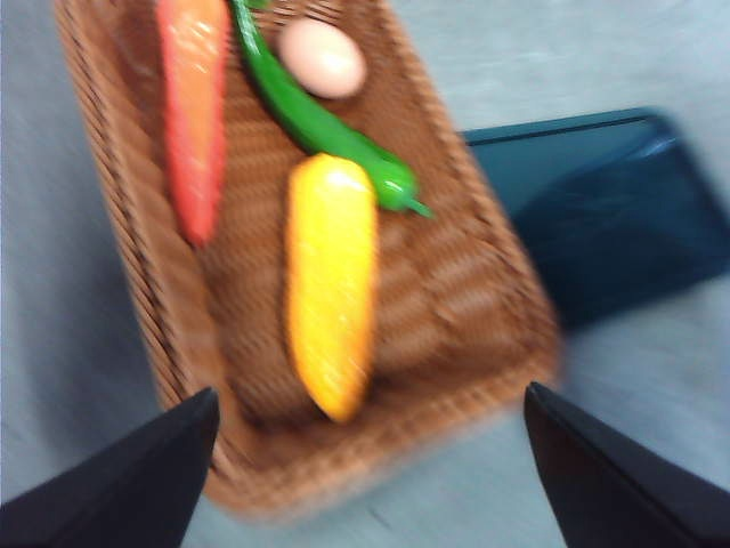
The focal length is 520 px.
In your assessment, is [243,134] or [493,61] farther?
[493,61]

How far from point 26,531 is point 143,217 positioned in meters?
0.19

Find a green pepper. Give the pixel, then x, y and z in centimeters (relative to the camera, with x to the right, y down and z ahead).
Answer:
(325, 127), at (-3.0, -9.2, 32.3)

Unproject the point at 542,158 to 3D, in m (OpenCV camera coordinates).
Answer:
(0.134, -0.093, 0.414)

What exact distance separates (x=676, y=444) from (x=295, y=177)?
297mm

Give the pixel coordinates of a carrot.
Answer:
(192, 109)

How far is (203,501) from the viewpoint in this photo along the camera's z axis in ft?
0.84

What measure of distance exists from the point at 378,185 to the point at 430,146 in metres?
0.04

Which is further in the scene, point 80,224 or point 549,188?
point 549,188

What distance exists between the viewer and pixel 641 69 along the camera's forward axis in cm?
50.5

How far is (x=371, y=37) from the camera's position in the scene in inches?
13.80

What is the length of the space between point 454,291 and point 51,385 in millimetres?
221

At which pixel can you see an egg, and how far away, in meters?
[322, 58], 0.333 meters

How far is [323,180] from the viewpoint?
0.28 meters

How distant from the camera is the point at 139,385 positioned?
27.1 cm

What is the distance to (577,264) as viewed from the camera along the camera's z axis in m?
0.38

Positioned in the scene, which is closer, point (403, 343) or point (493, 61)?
point (403, 343)

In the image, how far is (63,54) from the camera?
335mm

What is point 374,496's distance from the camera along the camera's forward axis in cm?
28.0

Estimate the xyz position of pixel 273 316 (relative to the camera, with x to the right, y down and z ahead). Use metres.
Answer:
(-0.057, 0.024, 0.294)
